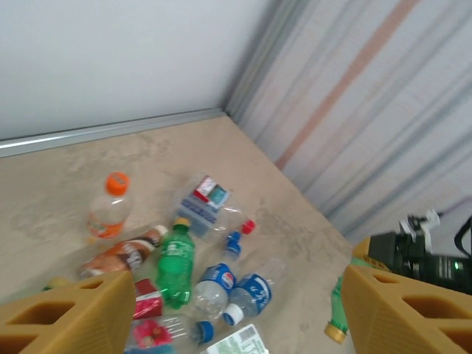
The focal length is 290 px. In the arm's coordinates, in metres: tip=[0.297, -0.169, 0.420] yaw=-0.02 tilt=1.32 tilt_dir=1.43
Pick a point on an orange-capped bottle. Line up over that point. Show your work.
Orange-capped bottle: pixel (110, 211)
Going straight down, the gripper lands: below the picture
Error right in the picture ≈ -0.068 m
Error up in the picture ≈ 0.231 m
Picture right, in the arm's axes = (cos(yaw), sin(yaw)) = (cos(-0.02), sin(-0.02)) = (1.000, -0.020)
Picture up, in the arm's axes = (-sin(yaw), cos(yaw)) = (0.020, 1.000)
Move = error right * picture right + error up * picture up = -0.068 * (1.000, -0.020) + 0.231 * (0.020, 1.000) = (-0.063, 0.232) m
New position = tip + move = (0.297, -0.169) + (-0.063, 0.232) = (0.234, 0.063) m
Length of the move = sqrt((-0.063)^2 + 0.232^2) = 0.240 m
Lined up before moving (within 0.02 m)? 0.240 >= 0.02, so no
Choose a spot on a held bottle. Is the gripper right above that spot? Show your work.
Held bottle: pixel (337, 313)
Going straight down, the gripper lands: below the picture
Error right in the picture ≈ 0.300 m
Error up in the picture ≈ 0.140 m
Picture right, in the arm's axes = (cos(yaw), sin(yaw)) = (cos(-0.02), sin(-0.02)) = (1.000, -0.020)
Picture up, in the arm's axes = (-sin(yaw), cos(yaw)) = (0.020, 1.000)
Move = error right * picture right + error up * picture up = 0.300 * (1.000, -0.020) + 0.140 * (0.020, 1.000) = (0.303, 0.134) m
New position = tip + move = (0.297, -0.169) + (0.303, 0.134) = (0.600, -0.035) m
Length of the move = sqrt(0.303^2 + 0.134^2) = 0.331 m
Lined up (within 0.02 m)? 0.331 >= 0.02, so no
